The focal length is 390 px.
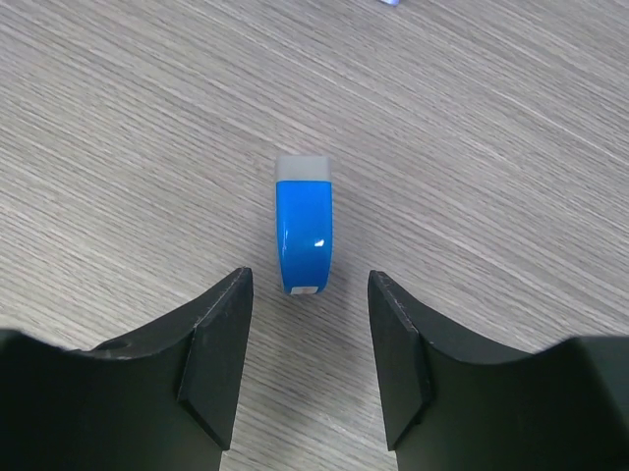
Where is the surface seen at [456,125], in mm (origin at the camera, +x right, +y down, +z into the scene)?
(76, -59, 206)

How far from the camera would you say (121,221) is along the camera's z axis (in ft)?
0.575

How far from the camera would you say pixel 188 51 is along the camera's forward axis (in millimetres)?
193

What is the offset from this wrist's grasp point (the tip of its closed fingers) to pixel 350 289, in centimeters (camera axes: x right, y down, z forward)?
(1.9, 0.8, 3.4)

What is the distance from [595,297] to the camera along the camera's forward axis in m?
0.200

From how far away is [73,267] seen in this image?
16.9 cm

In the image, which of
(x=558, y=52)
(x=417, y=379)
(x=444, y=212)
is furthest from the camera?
(x=558, y=52)

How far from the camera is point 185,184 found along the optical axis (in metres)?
0.182

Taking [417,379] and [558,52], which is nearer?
[417,379]

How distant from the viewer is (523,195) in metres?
0.204

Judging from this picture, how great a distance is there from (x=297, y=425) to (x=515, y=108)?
201mm

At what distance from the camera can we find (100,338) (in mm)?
166

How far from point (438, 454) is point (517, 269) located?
149 mm

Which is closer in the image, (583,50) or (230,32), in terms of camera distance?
(230,32)

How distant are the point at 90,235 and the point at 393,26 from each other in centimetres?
18.9

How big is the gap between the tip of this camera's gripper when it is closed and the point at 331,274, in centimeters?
3.6

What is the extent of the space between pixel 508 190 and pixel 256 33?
15.7 cm

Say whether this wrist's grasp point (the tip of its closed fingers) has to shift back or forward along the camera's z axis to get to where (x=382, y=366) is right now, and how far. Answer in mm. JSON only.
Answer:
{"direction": "back", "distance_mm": 30}

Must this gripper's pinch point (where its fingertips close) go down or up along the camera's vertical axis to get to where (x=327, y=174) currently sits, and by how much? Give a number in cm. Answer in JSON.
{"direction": "up", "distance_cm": 4.1}

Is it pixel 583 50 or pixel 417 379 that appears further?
pixel 583 50

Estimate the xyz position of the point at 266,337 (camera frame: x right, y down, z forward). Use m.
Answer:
(-0.022, 0.046, 0.175)

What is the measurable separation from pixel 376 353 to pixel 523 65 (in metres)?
0.191

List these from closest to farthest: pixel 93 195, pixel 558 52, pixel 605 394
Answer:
pixel 605 394 < pixel 93 195 < pixel 558 52

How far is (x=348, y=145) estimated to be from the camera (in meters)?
0.196

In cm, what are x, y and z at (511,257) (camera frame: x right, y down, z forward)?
(10.1, 1.2, 19.8)

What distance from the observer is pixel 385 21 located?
0.694ft

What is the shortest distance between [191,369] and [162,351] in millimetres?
12
